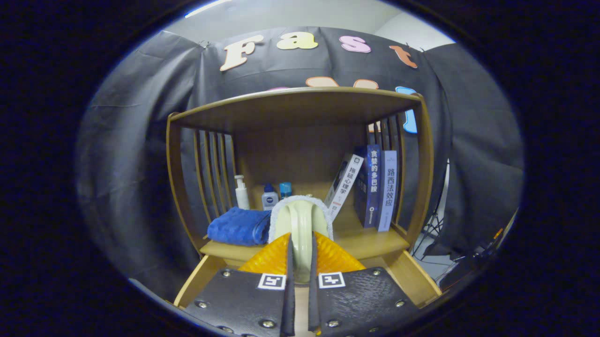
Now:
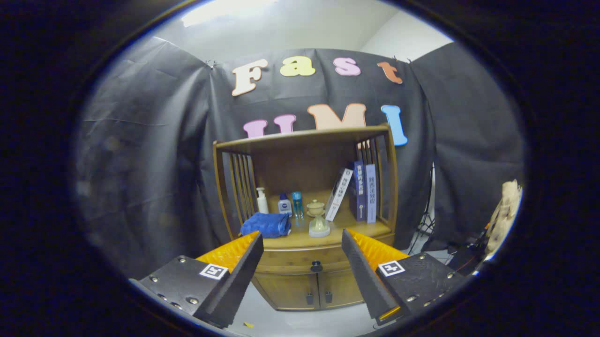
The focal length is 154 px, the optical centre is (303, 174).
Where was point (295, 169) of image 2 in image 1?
[286, 154]
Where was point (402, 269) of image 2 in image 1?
on the gripper
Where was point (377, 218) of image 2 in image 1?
[391, 226]
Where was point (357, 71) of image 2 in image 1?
[367, 49]
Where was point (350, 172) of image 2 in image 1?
[360, 160]
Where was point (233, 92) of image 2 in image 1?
[221, 68]
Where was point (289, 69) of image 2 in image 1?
[287, 43]
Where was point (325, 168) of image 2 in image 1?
[324, 154]
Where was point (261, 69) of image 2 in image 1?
[256, 44]
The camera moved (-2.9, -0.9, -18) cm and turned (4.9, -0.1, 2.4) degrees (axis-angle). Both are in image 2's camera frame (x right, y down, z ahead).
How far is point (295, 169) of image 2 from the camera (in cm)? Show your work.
Same point in image 1: (286, 154)
Lens distortion: small
Corrected for the turn = (286, 154) rotated by (-4.9, 0.1, -2.4) degrees = (286, 168)
Disparity in x = 286 - 295 = -9 px, too small to triangulate
Depth by eye: about 77.1 cm
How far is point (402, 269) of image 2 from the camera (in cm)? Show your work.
Same point in image 1: it moves with the camera, so can't triangulate
Depth by eye: about 5.6 cm
